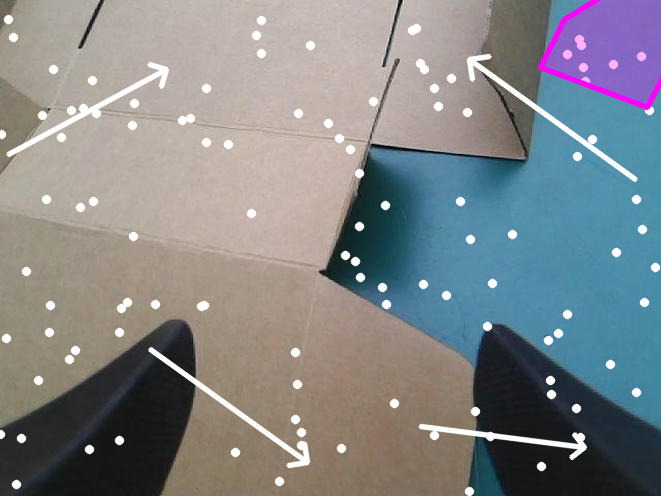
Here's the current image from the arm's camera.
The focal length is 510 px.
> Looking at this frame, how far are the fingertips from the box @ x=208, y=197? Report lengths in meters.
The gap is 0.259 m.
